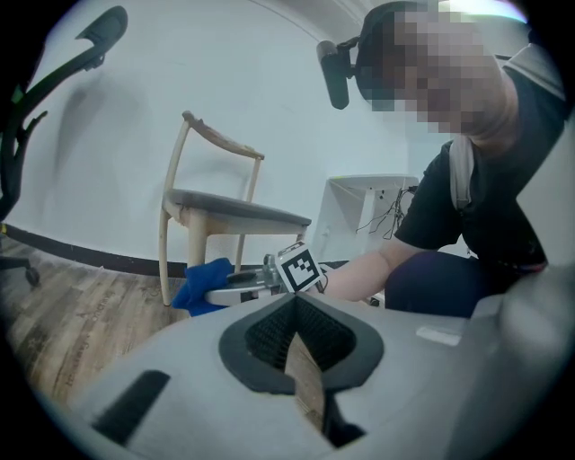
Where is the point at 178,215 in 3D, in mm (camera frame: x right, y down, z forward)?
(-197, -22, 197)

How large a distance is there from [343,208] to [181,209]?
119.2cm

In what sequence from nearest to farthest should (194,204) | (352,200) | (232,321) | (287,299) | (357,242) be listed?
(232,321)
(287,299)
(194,204)
(357,242)
(352,200)

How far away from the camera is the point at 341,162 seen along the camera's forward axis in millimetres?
1044

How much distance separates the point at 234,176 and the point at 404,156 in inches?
85.56

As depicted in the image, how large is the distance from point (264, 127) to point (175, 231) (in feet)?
2.34

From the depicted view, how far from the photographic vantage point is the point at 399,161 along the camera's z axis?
4.681 feet

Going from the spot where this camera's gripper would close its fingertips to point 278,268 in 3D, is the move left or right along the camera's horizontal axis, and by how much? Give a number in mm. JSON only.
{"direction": "left", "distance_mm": 26}

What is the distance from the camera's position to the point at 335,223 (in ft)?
3.75

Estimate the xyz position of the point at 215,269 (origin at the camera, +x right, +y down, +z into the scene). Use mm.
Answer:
(-120, 67, 193)

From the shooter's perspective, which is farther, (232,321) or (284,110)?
(284,110)

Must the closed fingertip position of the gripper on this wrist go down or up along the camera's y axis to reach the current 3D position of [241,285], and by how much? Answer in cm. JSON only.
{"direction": "down", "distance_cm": 4.1}

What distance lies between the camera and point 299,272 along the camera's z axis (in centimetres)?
20.7

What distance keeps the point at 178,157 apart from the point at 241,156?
13.76 inches

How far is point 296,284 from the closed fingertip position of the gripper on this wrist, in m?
0.10

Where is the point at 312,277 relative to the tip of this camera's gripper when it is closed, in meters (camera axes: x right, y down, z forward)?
(0.027, 0.028, 0.105)

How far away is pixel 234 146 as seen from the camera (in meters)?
0.52

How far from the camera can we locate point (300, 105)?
73.6cm

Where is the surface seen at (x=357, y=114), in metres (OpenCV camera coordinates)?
(0.673, -1.160, 1.061)

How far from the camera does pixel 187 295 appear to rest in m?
0.15

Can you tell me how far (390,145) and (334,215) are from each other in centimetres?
151.7

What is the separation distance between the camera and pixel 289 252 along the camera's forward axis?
0.21 metres

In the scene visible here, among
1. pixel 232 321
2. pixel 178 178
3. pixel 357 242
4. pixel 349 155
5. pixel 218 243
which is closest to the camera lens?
pixel 232 321

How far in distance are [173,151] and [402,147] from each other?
95.09 inches

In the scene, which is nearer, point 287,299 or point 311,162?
point 287,299

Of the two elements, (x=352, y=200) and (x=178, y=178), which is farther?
(x=352, y=200)

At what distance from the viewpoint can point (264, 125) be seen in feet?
2.13
